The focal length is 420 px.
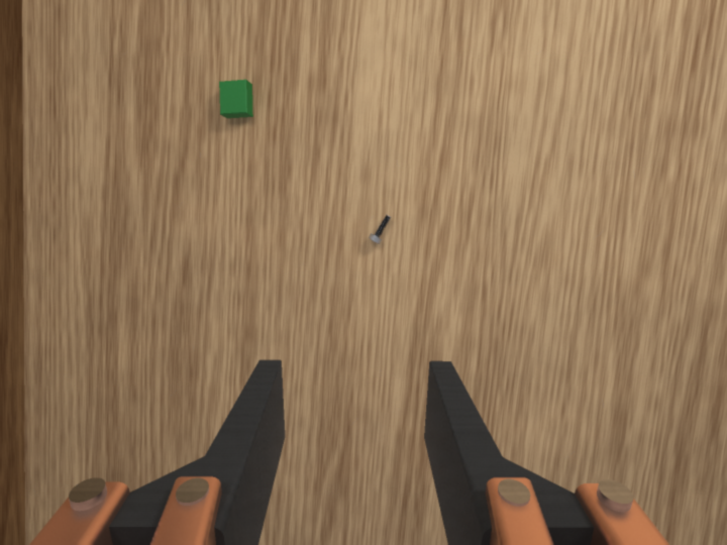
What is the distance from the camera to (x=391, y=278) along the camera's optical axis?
1.200 ft

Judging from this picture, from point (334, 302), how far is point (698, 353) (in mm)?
295

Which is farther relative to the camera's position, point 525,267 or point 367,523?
point 367,523

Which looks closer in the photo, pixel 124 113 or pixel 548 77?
pixel 548 77

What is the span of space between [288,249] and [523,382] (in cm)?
23.5

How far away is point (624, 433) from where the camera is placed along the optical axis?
34.1 cm

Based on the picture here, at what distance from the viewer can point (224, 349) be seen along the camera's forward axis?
0.401m

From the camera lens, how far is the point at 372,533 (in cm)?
38.9

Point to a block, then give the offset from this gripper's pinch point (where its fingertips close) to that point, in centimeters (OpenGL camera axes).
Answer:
(235, 99), offset (-10.9, 18.4, -25.7)

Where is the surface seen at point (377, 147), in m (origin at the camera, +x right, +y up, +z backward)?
(0.012, 0.107, -0.359)

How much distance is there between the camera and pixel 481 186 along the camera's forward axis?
346 mm

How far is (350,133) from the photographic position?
0.362 meters

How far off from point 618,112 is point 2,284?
2.891ft

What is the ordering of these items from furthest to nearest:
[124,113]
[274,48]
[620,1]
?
1. [124,113]
2. [274,48]
3. [620,1]

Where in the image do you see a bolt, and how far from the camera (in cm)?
[379,231], 35.6 cm

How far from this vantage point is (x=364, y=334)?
1.229ft

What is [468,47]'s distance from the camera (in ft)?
1.110

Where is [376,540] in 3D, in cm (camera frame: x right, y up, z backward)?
(1.2, -25.0, -38.9)

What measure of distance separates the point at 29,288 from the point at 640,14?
1.997ft
